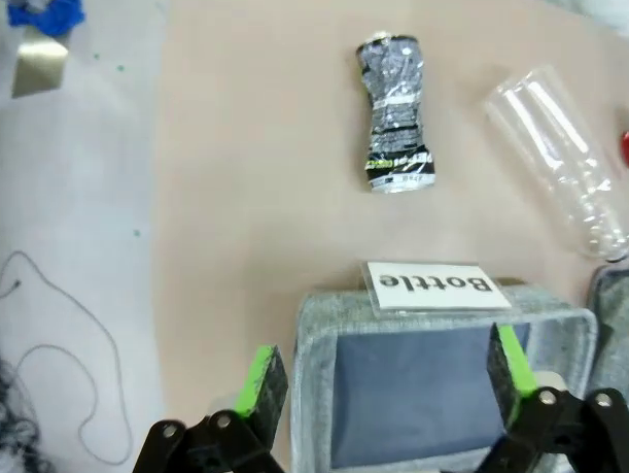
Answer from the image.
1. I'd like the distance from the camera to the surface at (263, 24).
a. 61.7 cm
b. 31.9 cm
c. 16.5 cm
b
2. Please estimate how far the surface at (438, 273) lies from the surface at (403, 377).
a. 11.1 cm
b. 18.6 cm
a
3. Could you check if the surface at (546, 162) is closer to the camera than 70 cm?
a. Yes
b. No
a
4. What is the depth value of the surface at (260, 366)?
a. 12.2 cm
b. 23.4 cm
a
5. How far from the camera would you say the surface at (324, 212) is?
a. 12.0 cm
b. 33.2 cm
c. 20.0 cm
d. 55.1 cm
b
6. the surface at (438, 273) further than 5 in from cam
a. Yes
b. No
a
